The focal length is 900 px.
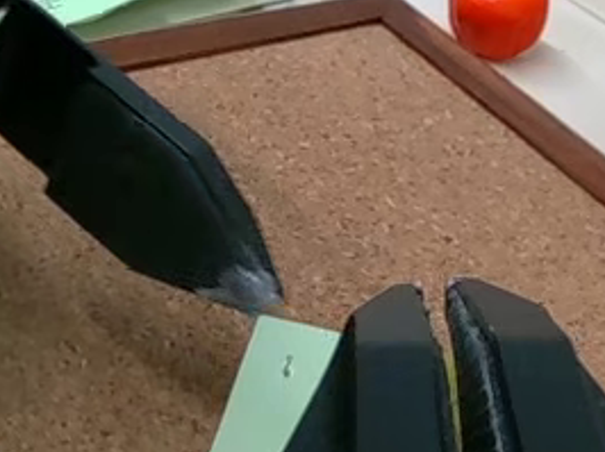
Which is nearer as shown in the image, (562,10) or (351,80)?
(351,80)

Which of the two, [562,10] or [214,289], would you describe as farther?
[562,10]

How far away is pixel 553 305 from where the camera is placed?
229 millimetres

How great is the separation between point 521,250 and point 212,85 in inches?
4.43

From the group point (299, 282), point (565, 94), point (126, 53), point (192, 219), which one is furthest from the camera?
point (565, 94)

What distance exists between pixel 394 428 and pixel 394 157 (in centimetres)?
20.5

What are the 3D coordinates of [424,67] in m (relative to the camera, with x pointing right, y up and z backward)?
(0.043, 0.056, -0.315)

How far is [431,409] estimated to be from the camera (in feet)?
0.234

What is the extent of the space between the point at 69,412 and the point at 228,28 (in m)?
0.167

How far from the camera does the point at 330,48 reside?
0.317 m

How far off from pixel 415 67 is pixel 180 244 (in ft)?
0.567

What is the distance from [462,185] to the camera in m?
0.264

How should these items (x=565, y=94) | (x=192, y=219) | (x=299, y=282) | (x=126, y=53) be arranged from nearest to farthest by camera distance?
(x=192, y=219) → (x=299, y=282) → (x=126, y=53) → (x=565, y=94)

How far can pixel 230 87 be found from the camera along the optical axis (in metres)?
0.290

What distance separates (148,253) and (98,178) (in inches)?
0.72

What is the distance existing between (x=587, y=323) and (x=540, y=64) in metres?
0.156

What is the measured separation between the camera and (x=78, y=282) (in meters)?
0.216

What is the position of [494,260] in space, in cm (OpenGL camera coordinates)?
(5.2, -0.9, -24.0)

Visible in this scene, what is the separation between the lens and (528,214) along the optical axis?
0.844 ft

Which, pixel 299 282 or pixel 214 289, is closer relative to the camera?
pixel 214 289

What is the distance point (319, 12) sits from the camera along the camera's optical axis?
0.332 m

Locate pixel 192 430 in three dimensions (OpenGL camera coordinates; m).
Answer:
(-0.023, -0.042, -0.187)

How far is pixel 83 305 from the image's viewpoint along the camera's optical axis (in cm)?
21.0
